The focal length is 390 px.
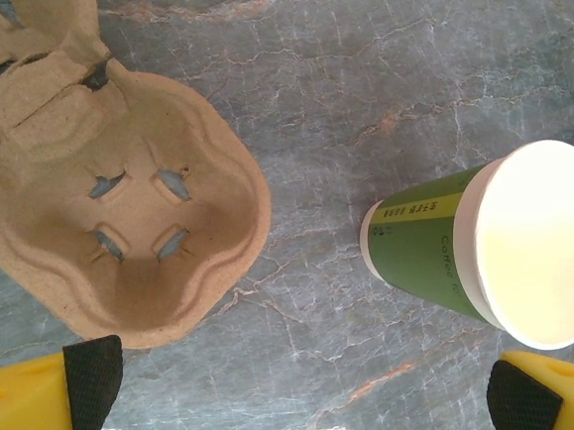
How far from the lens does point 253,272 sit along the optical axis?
0.228 metres

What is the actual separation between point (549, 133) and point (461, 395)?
0.746 feet

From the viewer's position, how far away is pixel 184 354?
21.2 centimetres

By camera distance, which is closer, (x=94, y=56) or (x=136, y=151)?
(x=94, y=56)

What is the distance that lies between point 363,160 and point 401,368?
144mm

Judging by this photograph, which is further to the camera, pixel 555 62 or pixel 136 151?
pixel 555 62

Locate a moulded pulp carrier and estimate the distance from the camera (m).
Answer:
[121, 204], 0.203 m

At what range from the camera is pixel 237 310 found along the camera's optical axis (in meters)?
0.224

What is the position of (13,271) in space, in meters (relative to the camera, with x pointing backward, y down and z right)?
(-0.150, 0.022, -0.105)

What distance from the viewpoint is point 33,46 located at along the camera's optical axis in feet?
0.627

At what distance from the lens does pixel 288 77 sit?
0.794 feet

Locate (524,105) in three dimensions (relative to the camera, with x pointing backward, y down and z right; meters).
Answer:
(-0.316, -0.090, 0.195)

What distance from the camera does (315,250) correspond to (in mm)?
243

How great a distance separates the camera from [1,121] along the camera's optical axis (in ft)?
0.501

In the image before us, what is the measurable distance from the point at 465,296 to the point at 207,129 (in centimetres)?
13.5

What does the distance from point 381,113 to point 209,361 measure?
19.1cm

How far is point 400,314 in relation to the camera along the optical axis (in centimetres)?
26.3

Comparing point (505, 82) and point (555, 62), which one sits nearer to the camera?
point (505, 82)
